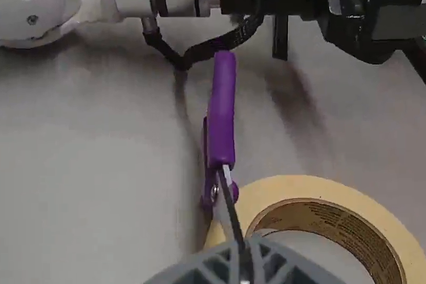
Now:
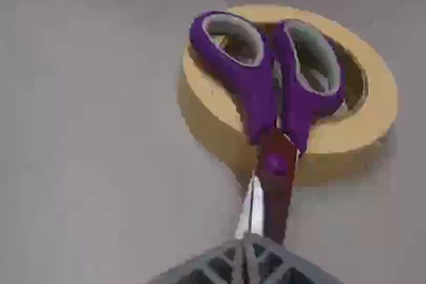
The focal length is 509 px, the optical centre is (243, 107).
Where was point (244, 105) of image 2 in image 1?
out of view
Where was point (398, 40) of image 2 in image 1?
out of view
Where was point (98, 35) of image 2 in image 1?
[163, 188]
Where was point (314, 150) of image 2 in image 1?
out of view
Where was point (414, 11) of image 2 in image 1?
out of view
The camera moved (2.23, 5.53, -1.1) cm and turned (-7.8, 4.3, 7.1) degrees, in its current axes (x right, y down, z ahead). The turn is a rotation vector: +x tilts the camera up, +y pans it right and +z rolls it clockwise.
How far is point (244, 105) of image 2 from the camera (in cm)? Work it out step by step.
In image 1: out of view, so can't triangulate
Depth ≈ 23.5 cm
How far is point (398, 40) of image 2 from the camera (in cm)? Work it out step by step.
In image 1: out of view, so can't triangulate
Depth ≈ 35.1 cm
